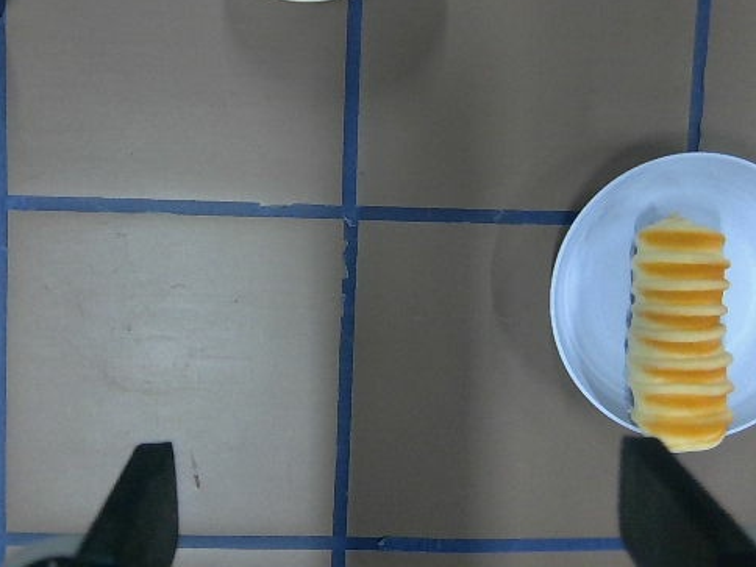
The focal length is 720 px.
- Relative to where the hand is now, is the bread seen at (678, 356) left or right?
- Right
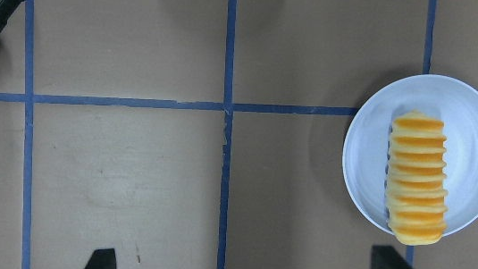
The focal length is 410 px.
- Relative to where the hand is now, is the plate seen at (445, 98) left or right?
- Right
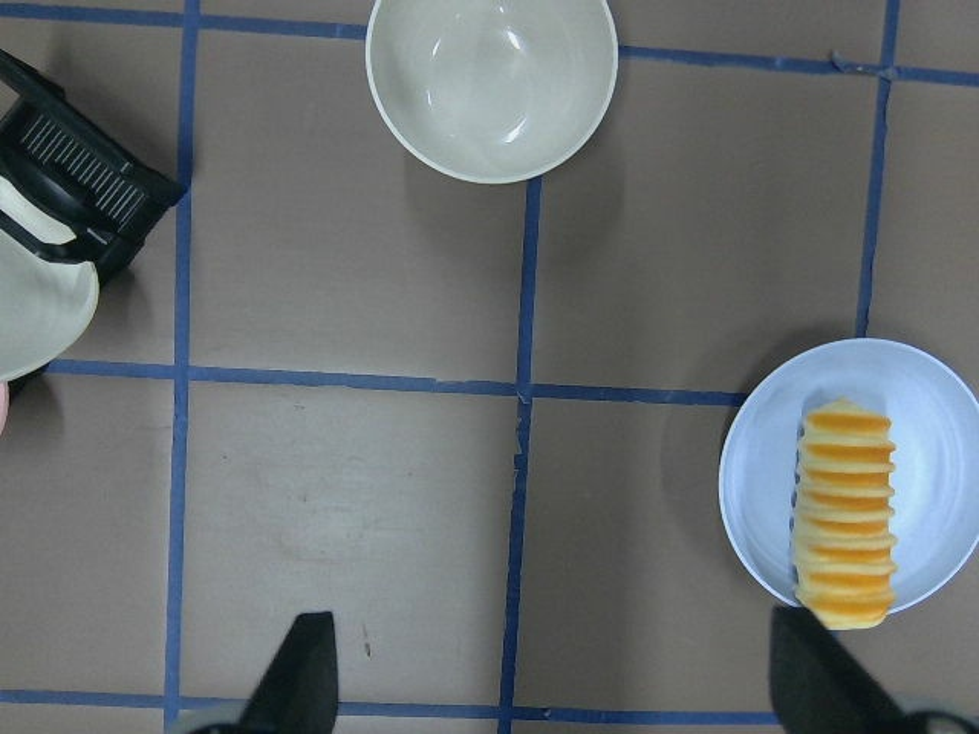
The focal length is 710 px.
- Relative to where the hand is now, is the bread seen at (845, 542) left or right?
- Right
